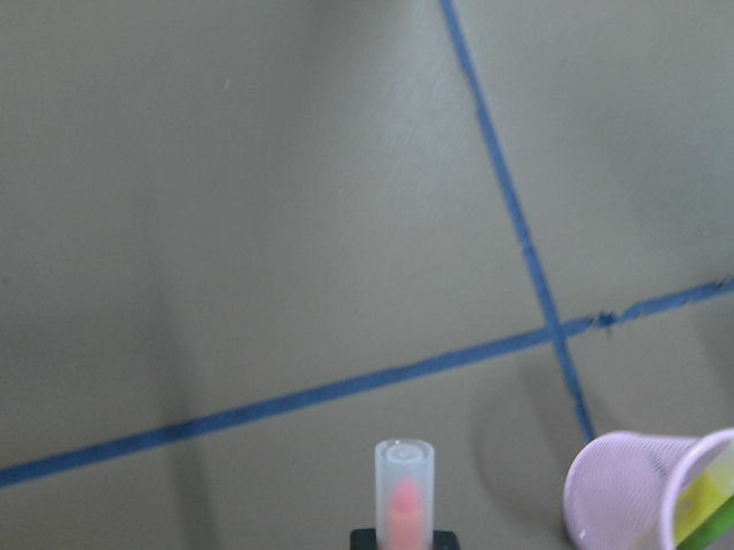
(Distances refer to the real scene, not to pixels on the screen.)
Operator: Pixel [31, 342] from pixel [426, 55], distance?
Robot: ~32.1cm
Operator: Pixel [333, 209] from pixel [524, 340], distance?
Robot: ~15.2cm
Operator: Pixel [367, 125] from pixel [502, 179], distance?
Robot: ~10.1cm
Operator: Is pixel [31, 342] less than 15cm away from where the picture was taken? (yes/no)
Robot: no
Operator: What's the z-distance of pixel [333, 209] from the camera?
Robot: Looks like 35.2cm.
Operator: Along the viewing direction, how far away is pixel [426, 55]?
Robot: Approximately 38.9cm.
Operator: What's the range from the camera to pixel [496, 282]?
Robot: Somewhere near 35.3cm.
